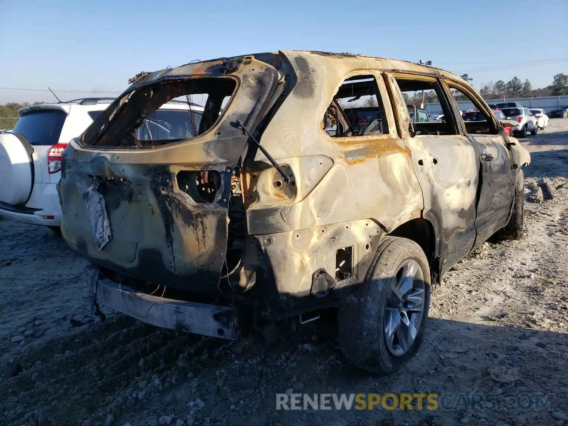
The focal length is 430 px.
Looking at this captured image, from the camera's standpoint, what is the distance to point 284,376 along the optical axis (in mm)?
2926

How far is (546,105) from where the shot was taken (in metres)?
50.8

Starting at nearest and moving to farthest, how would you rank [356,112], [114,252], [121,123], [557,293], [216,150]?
1. [216,150]
2. [114,252]
3. [121,123]
4. [557,293]
5. [356,112]

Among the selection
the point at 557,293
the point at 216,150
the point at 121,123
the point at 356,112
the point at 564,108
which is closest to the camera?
the point at 216,150

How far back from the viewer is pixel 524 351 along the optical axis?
311 cm

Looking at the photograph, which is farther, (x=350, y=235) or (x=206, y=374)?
(x=206, y=374)

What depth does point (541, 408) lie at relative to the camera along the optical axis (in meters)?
2.53

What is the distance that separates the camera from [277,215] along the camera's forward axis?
7.24ft

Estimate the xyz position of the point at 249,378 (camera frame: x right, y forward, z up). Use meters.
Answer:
(-0.23, 2.92, -1.12)

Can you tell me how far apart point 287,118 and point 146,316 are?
4.63 feet

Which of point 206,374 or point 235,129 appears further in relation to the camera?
point 206,374

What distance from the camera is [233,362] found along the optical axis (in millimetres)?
3080

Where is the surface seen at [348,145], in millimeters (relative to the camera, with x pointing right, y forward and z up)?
(389, 2617, 412)

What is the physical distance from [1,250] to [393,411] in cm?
597

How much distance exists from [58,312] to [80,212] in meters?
1.70

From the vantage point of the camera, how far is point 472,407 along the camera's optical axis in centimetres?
259

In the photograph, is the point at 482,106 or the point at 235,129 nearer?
the point at 235,129

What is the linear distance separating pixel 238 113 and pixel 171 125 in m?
3.72

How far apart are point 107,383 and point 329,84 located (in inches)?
94.8

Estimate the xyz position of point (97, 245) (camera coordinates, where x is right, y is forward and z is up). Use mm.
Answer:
(-1183, 2742, -204)

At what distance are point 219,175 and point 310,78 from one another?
83 cm

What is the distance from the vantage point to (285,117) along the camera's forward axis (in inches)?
94.4

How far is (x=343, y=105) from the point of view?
15.0ft
